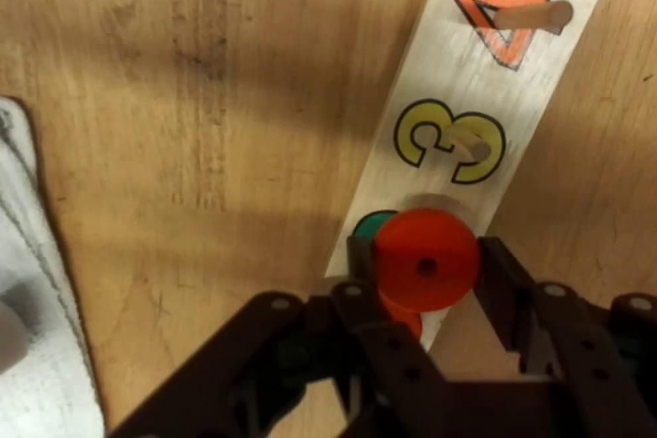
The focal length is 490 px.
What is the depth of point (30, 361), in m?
0.212
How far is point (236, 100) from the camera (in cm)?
18.4
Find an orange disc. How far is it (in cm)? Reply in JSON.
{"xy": [425, 242], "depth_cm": 16.2}
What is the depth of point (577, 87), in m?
0.182
